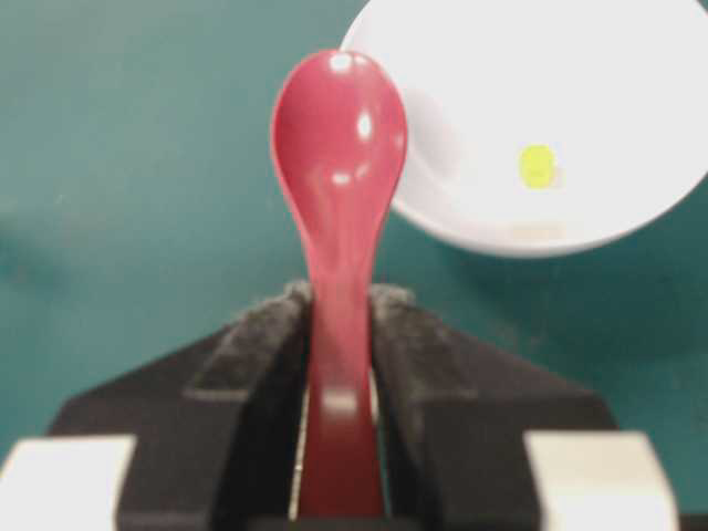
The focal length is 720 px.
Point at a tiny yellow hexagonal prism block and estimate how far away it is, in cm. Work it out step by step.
Position in the image: (537, 166)
Edge pixels: (537, 145), (537, 188)
Size in the image = 188 - 145 = 43 px
Real size ≈ 1.9 cm
Distance from the camera = focal length · real size / size in the image = 720 · 1.9 / 43 = 31.8 cm
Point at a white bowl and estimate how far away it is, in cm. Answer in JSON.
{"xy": [620, 66], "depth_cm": 32.7}
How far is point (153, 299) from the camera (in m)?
0.330
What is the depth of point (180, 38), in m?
0.409
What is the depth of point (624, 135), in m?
0.319
